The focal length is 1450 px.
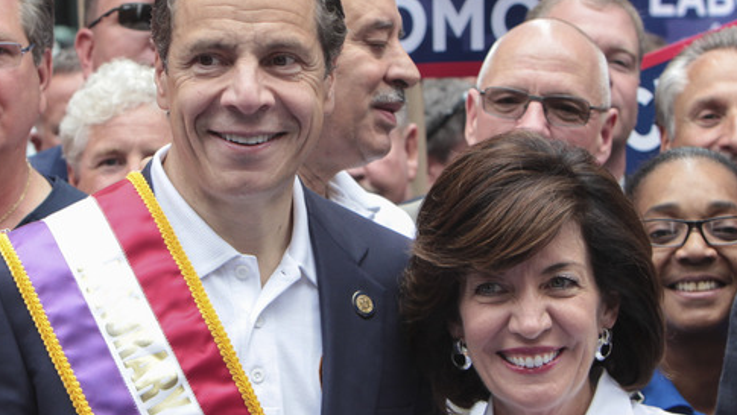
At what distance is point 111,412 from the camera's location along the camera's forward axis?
2.65 m

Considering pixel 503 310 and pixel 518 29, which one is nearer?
pixel 503 310

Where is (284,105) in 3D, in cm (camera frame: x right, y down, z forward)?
(-16, -19, 276)

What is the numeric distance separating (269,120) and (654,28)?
5224mm

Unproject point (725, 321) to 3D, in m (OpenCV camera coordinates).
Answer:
(1.00, 0.32, 4.06)

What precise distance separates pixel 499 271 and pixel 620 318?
1.24 feet

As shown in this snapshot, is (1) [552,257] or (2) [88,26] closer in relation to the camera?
(1) [552,257]

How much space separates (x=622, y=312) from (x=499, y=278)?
0.34 metres

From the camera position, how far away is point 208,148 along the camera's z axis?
107 inches

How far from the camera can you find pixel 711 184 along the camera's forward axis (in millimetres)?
4128

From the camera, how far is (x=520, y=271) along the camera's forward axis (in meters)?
2.89

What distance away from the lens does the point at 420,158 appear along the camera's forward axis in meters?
5.48

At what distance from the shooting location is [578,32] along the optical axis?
4473 millimetres

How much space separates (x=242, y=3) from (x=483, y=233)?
65cm

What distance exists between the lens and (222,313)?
9.27ft

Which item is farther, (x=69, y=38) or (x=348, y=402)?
(x=69, y=38)

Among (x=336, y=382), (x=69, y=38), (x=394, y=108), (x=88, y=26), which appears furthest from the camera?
(x=69, y=38)

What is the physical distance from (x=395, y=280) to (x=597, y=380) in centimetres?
48

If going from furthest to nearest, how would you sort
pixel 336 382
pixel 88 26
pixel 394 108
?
pixel 88 26 > pixel 394 108 > pixel 336 382

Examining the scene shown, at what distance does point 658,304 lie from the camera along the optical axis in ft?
10.1

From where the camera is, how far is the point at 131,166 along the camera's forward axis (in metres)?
4.54

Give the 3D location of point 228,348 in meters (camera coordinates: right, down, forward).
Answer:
(-0.27, 0.27, 2.75)

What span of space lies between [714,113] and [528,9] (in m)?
0.87
